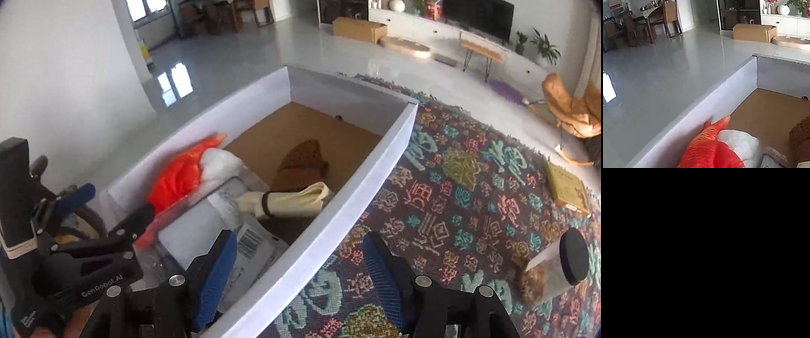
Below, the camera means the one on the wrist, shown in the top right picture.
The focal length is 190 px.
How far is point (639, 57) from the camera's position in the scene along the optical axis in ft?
10.343

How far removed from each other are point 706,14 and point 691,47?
1919mm

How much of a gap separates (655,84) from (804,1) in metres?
2.473

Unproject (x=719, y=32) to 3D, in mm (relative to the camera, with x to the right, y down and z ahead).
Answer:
(239, -1040, 3698)

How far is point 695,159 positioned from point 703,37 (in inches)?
134.67

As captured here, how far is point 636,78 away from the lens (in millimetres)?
2328

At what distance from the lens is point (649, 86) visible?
2.036m

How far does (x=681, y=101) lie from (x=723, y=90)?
1.280 meters

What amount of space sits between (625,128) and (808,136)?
145.5 centimetres

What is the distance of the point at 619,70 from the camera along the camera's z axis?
2.826 metres

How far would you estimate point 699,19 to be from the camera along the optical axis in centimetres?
444.7

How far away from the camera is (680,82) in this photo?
1.974 meters

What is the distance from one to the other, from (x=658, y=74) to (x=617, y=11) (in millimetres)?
3335

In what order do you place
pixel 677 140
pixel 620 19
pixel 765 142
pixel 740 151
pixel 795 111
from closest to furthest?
pixel 740 151
pixel 677 140
pixel 765 142
pixel 795 111
pixel 620 19

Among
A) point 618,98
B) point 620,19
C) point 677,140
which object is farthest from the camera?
point 620,19

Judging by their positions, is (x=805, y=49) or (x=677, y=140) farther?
(x=805, y=49)

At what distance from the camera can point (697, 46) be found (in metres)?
3.032

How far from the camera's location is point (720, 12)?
343.0 cm

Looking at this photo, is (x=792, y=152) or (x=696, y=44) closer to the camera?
(x=792, y=152)

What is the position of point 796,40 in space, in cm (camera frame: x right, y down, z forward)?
(128.8, -70.6, 256.8)

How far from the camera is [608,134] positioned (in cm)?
139.5

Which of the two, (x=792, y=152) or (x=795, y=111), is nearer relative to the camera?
(x=792, y=152)

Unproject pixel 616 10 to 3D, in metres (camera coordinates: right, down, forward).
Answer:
(-2.363, -2.090, 4.417)
